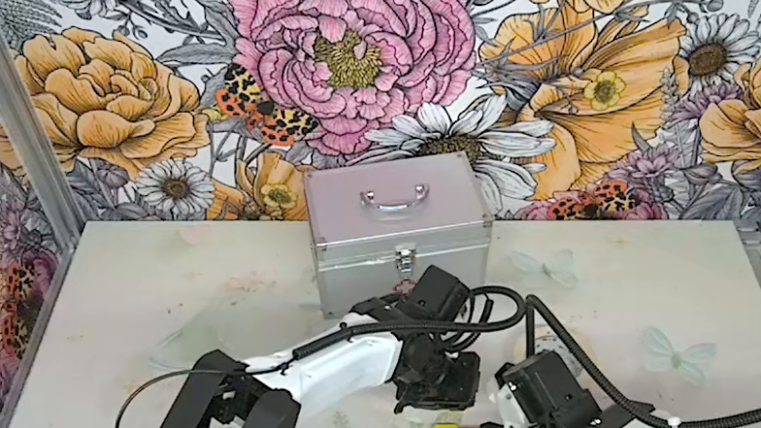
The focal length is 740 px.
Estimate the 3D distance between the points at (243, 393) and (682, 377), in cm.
71.1
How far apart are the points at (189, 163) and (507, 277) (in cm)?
53.3
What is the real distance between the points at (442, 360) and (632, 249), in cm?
52.5
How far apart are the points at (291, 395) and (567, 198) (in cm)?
80.1
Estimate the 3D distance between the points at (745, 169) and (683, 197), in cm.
10.4
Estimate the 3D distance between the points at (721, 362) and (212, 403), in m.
0.787
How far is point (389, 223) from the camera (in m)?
1.036
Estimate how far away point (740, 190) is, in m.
1.238
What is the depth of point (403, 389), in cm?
91.7
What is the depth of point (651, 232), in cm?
126.0
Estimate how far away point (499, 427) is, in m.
0.834
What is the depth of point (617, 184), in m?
1.221
